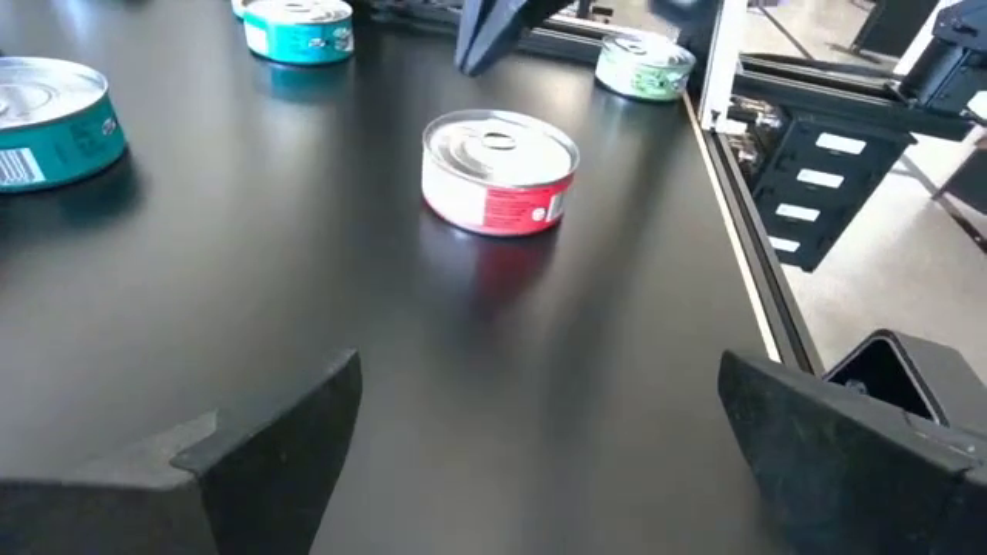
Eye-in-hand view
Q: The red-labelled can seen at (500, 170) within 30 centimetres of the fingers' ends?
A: yes
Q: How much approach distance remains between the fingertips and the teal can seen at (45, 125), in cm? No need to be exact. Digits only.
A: 14
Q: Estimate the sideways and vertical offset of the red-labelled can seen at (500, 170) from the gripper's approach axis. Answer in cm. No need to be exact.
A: left 1, up 2
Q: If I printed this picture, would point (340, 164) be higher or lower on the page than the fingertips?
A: higher
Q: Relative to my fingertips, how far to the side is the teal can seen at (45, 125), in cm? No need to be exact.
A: left 22
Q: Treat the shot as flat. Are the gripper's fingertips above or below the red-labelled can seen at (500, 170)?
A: below
